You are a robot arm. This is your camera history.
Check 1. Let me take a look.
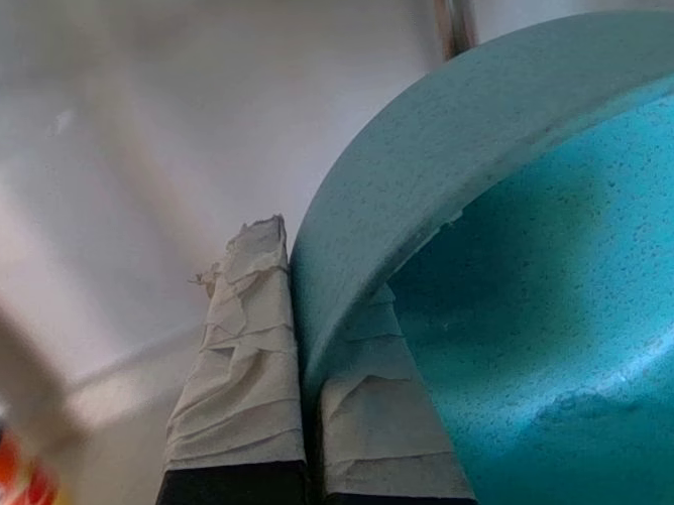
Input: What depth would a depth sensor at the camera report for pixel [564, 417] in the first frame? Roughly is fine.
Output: Approximately 19 cm.
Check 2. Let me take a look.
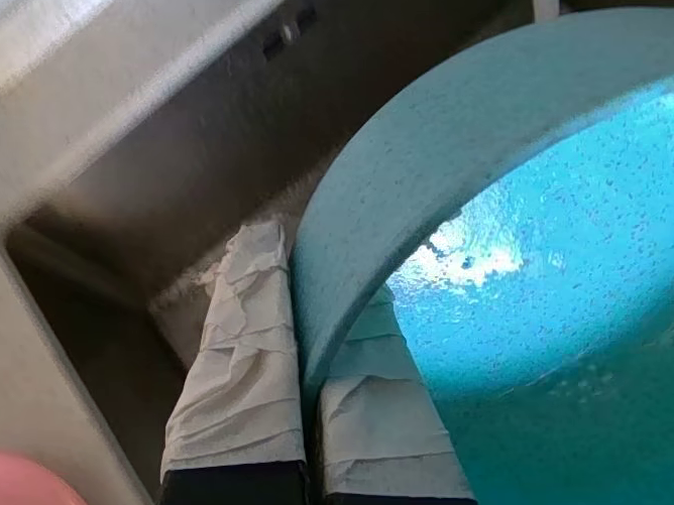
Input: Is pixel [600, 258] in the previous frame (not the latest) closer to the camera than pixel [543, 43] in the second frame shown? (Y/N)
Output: N.
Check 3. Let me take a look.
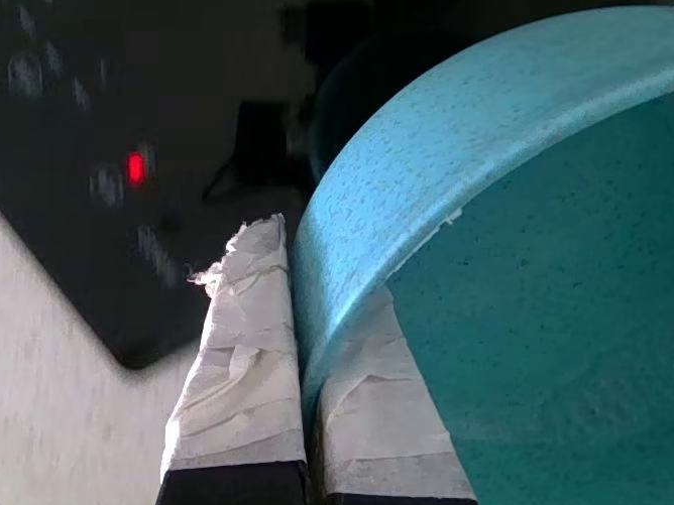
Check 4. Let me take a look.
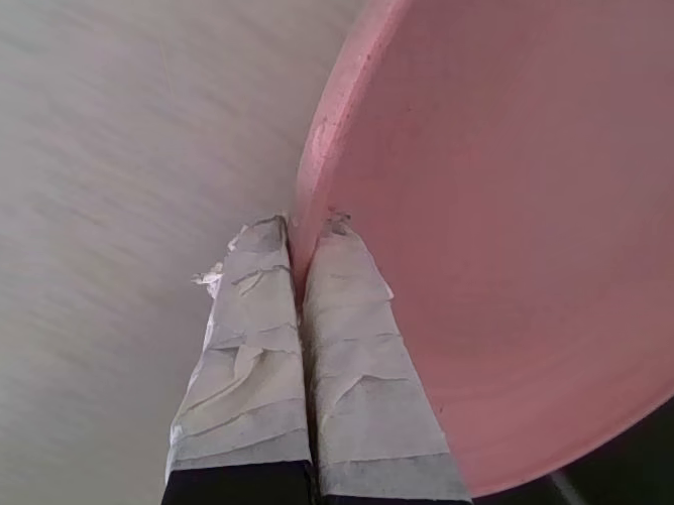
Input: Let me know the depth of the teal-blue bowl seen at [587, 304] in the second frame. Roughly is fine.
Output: Approximately 18 cm.
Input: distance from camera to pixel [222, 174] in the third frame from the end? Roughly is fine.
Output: Approximately 54 cm.
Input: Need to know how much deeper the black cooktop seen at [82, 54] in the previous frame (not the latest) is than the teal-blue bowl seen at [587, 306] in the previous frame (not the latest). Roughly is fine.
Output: Approximately 4 cm.
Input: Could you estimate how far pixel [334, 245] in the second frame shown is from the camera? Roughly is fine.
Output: Approximately 11 cm.
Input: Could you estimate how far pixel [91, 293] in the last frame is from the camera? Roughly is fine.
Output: Approximately 20 cm.
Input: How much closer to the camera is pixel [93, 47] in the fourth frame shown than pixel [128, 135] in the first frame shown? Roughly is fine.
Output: 23 cm.
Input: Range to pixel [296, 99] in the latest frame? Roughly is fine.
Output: Approximately 19 cm.
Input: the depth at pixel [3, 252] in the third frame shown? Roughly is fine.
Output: Approximately 25 cm.
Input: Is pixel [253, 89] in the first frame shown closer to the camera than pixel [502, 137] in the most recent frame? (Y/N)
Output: N.
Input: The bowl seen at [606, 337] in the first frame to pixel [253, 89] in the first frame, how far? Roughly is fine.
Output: Approximately 28 cm.
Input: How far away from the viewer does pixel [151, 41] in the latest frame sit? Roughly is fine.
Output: Approximately 17 cm.
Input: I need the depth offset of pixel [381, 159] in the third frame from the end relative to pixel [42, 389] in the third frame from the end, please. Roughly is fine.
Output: Approximately -25 cm.
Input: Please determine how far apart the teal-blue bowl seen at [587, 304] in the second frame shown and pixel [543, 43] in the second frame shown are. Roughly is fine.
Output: Approximately 9 cm.
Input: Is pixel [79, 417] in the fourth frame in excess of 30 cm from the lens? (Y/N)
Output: N.
